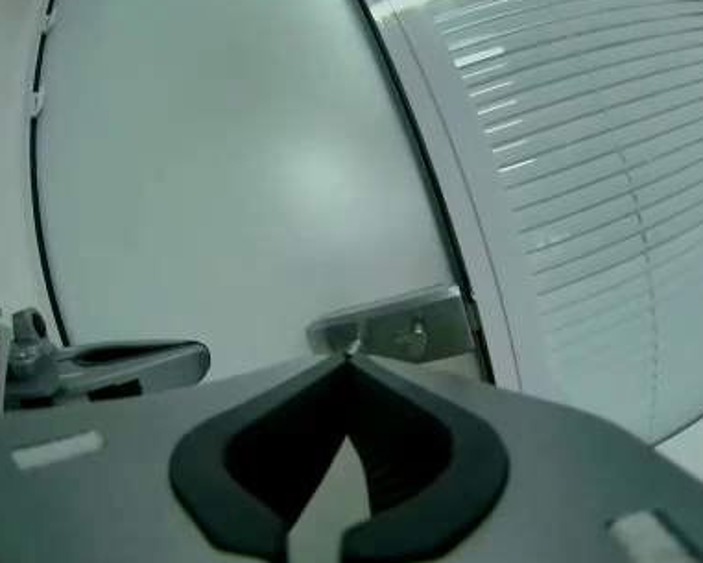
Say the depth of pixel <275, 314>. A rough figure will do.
roughly 335 mm
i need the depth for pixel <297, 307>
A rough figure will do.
roughly 325 mm
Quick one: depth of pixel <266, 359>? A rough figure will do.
roughly 356 mm
